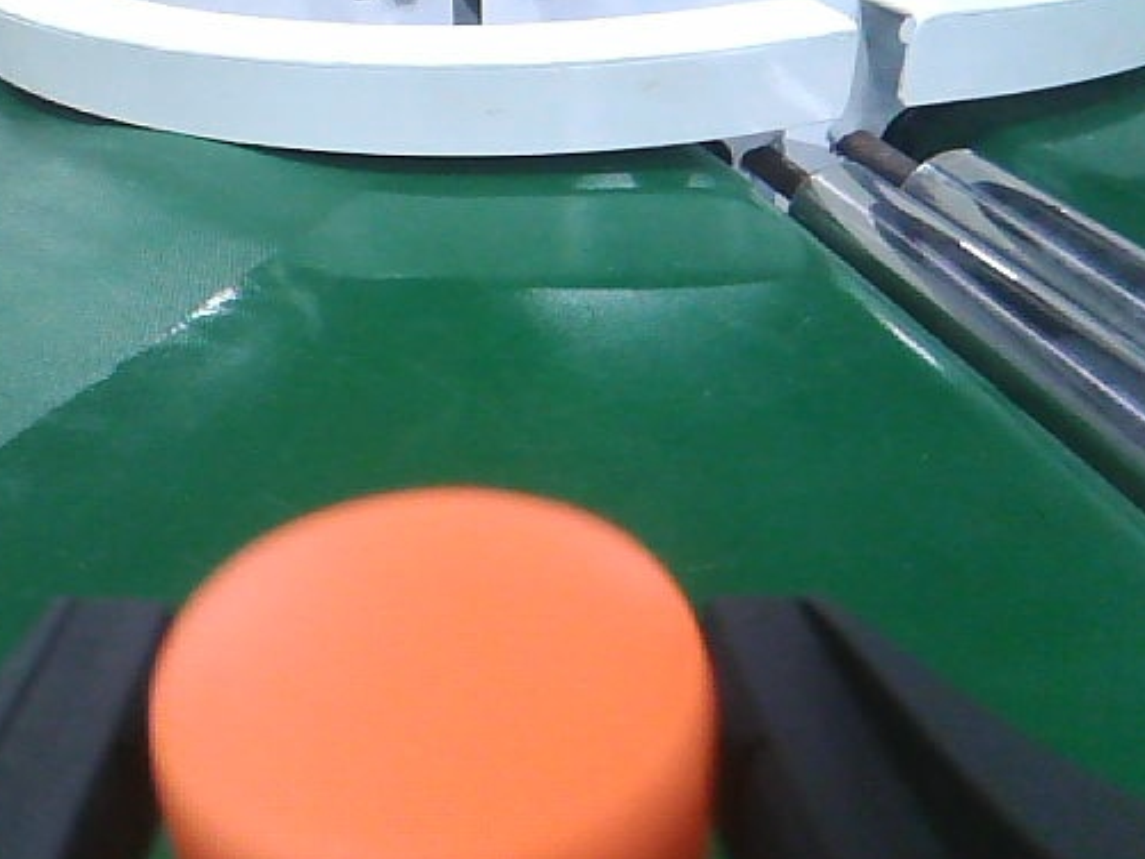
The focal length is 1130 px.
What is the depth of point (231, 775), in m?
0.089
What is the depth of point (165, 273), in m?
0.318
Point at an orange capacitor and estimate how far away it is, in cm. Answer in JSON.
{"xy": [433, 709], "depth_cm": 8.5}
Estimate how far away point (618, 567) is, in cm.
10.0
